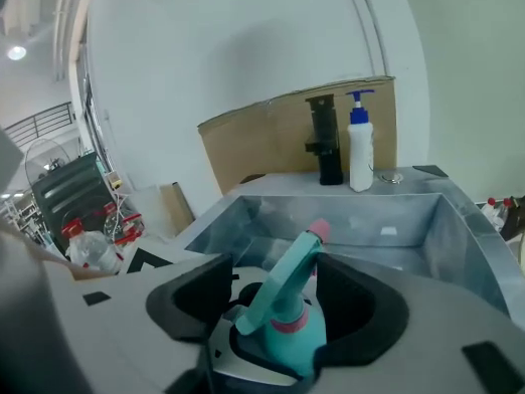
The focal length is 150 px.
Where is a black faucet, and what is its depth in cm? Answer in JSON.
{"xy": [323, 151], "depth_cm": 17.7}
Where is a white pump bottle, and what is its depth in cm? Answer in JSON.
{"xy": [360, 151], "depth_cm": 22.4}
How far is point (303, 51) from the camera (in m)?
0.307
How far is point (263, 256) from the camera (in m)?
0.342
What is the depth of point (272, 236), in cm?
38.1
